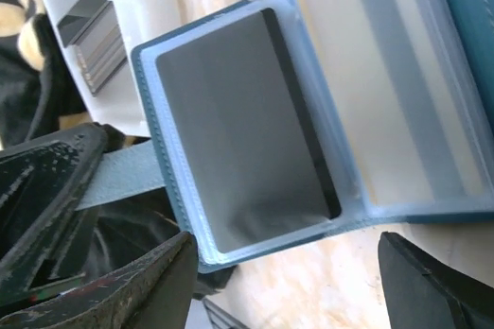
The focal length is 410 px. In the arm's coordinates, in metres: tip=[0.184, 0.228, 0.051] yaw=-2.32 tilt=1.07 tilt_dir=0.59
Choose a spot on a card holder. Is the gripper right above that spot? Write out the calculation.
Card holder: at (325, 132)
Spot straight below the gripper: (321, 226)
Gap right in the image: about -0.019 m
Gap up in the image: about 0.028 m
Image right, in the arm's axes = (cos(yaw), sin(yaw)) = (cos(-2.32), sin(-2.32)) = (-0.681, -0.732)
Image up, in the arm's axes = (-sin(yaw), cos(yaw)) = (0.732, -0.681)
Move = gap right * image right + gap up * image up = -0.019 * (-0.681, -0.732) + 0.028 * (0.732, -0.681) = (0.033, -0.005) m
Target = tip + move = (0.184, 0.228) + (0.033, -0.005) = (0.217, 0.223) m
Distance to move = sqrt(0.033^2 + (-0.005)^2) = 0.033 m
Lined up (within 0.02 m)? 0.033 >= 0.02, so no
